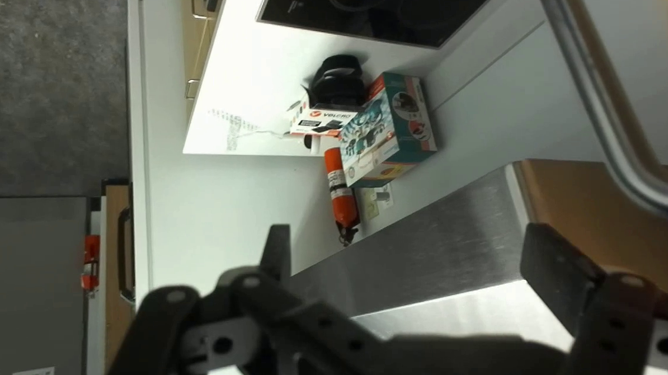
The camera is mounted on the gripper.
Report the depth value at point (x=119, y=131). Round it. 3.3 m
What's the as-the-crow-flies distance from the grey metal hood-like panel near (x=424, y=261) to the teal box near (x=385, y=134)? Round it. 0.9 m
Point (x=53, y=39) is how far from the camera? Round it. 2.3 m
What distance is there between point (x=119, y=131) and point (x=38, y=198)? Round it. 1.1 m
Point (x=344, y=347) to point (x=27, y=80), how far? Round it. 3.2 m
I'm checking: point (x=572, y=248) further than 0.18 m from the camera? Nope
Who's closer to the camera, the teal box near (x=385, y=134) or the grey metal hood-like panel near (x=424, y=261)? The grey metal hood-like panel
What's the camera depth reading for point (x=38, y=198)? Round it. 3.7 m
